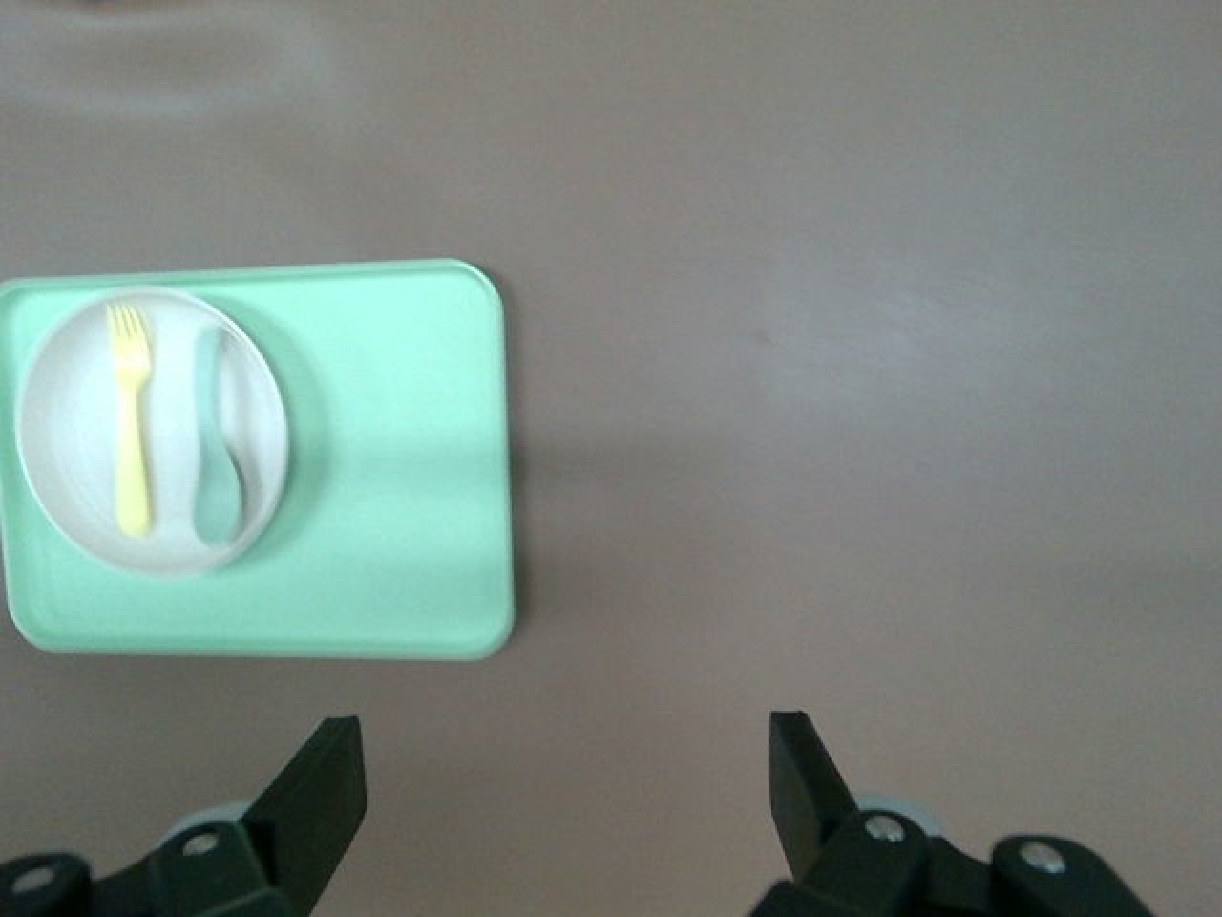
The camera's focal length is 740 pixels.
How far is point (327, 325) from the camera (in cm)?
50.2
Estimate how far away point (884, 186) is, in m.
0.455
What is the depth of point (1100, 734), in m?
0.468
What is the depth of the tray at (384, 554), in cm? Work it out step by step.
Actual span: about 27.1 cm
Edge pixels: (248, 270), (259, 654)
Span in pixels = sqrt((259 - 248)^2 + (654 - 270)^2) = 384 px
Distance = focal length * actual span / span in pixels = 740 * 27.1 / 384 = 52.2 cm
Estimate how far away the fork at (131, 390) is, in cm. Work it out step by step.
Actual span: about 16.0 cm
Edge pixels: (127, 304), (138, 534)
Span in pixels = sqrt((138 - 127)^2 + (534 - 304)^2) = 230 px
Distance = focal length * actual span / span in pixels = 740 * 16.0 / 230 = 51.5 cm
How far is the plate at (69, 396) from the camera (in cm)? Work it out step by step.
Actual span: about 20.0 cm
Edge pixels: (152, 287), (152, 575)
Span in pixels = 575 - 287 = 288 px
Distance = focal length * actual span / span in pixels = 740 * 20.0 / 288 = 51.4 cm
